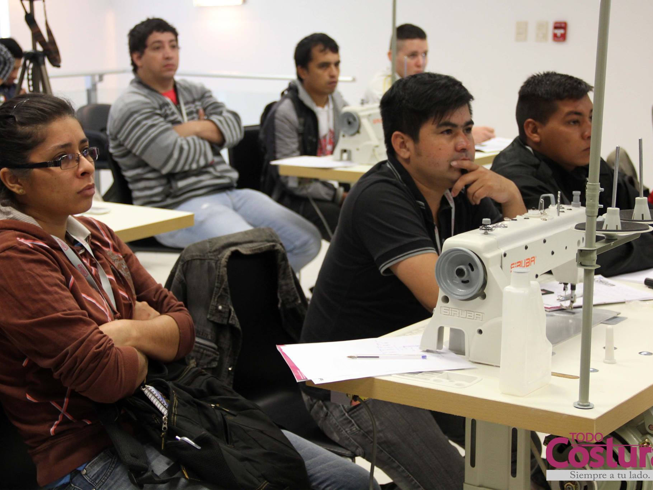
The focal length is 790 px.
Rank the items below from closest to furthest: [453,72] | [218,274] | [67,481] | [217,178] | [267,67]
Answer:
[67,481]
[218,274]
[217,178]
[453,72]
[267,67]

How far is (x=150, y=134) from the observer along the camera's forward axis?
3.26 meters

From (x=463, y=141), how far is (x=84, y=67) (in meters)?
7.63

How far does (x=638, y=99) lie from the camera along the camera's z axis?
18.2 feet

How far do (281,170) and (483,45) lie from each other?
10.1 feet

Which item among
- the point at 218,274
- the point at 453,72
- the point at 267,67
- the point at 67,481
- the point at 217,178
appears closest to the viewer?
the point at 67,481

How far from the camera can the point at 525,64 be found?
5.94m

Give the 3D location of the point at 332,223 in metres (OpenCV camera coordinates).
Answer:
(0.03, -0.10, 3.72)

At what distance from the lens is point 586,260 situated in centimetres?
110

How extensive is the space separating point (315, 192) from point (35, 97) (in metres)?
2.26

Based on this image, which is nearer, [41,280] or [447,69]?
[41,280]

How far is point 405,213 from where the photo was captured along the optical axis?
174cm

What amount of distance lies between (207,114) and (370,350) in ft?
7.81

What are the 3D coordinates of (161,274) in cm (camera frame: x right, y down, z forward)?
(-94, 17, 448)

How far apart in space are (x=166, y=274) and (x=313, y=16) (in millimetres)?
3490

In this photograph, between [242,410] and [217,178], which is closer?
[242,410]

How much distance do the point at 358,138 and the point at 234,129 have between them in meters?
0.57

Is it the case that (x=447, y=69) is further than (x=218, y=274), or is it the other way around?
(x=447, y=69)

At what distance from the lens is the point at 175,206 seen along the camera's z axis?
132 inches

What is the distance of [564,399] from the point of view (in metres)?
1.19

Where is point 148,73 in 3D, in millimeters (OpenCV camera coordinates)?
(-777, -749, 3425)

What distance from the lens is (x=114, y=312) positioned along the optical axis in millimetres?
1583

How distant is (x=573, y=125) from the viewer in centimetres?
237
